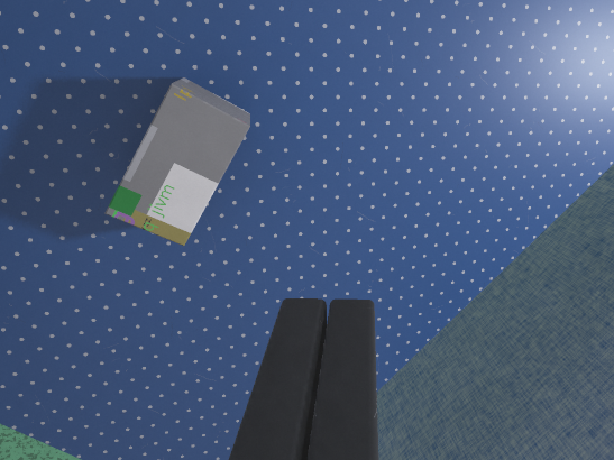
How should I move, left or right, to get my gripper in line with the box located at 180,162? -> left
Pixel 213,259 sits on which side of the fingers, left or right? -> left
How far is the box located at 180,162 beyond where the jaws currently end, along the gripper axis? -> 5.1 inches
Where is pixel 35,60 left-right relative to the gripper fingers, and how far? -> left 7.2 inches
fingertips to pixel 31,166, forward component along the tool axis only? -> 6.1 inches
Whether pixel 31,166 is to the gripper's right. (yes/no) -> no
